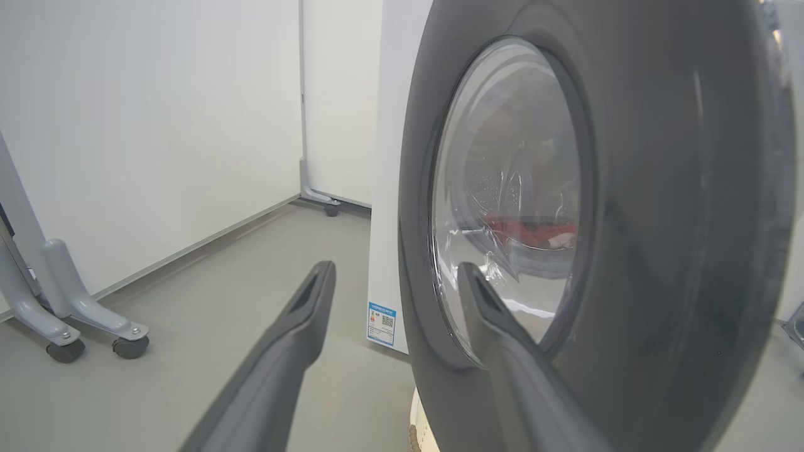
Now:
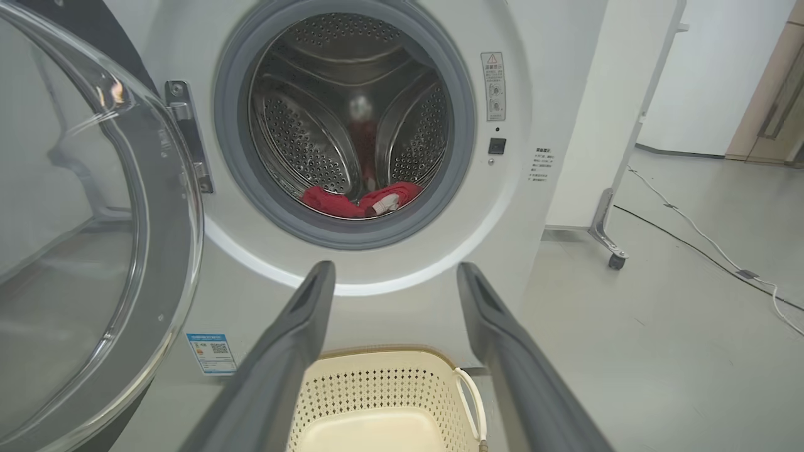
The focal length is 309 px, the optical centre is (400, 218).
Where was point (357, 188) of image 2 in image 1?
[520, 218]
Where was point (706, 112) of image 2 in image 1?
out of view
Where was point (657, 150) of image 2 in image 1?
out of view
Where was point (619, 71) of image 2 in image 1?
out of view
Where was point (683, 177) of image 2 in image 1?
out of view
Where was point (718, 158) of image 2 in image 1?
out of view
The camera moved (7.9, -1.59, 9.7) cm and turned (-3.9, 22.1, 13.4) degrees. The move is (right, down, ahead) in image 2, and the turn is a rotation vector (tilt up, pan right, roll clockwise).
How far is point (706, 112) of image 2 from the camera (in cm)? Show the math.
In image 1: out of view, so can't triangulate
Depth ≈ 247.0 cm
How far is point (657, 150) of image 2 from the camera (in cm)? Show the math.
In image 1: out of view, so can't triangulate
Depth ≈ 264.9 cm
